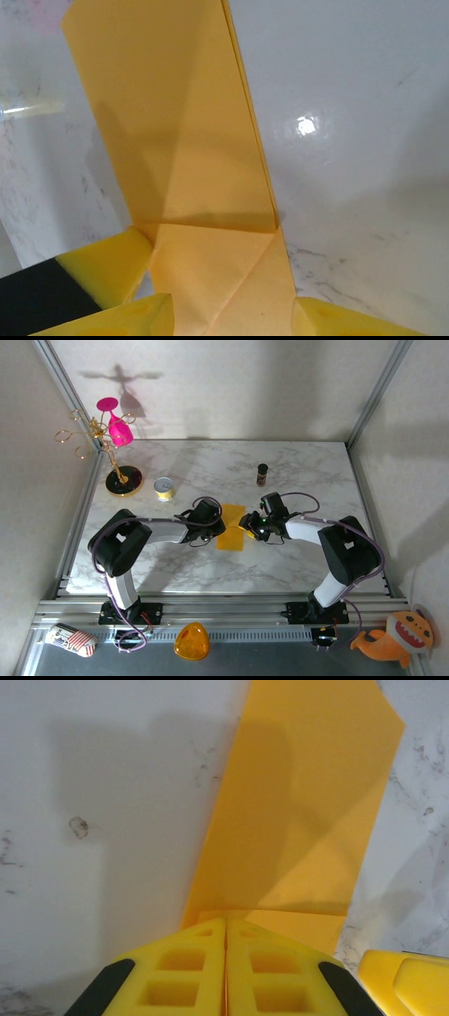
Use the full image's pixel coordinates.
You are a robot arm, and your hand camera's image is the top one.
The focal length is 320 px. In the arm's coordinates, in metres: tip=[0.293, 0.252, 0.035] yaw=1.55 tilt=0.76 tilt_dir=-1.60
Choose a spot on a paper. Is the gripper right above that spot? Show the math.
Paper: at (216, 259)
Going straight down, the gripper lands at: (280, 274)
Offset right in the image ≈ -0.030 m
Offset up in the image ≈ -0.009 m (measured in the arm's xy plane; from this camera angle, the point appears above the landing spot)
Image right, in the arm's axes = (cos(yaw), sin(yaw)) = (cos(1.55), sin(1.55)) = (0.021, 1.000)
Image up, in the arm's axes = (-sin(yaw), cos(yaw)) = (-1.000, 0.021)
Move = offset right × image right + offset up × image up = -0.030 × (0.021, 1.000) + (-0.009) × (-1.000, 0.021) = (0.008, -0.030) m
Target = tip + move = (0.293, 0.252) + (0.008, -0.030) = (0.301, 0.222) m
Distance to move = √(0.008² + (-0.030)²) = 0.031 m
Lined up (within 0.02 m)? 0.031 ≥ 0.02, so no
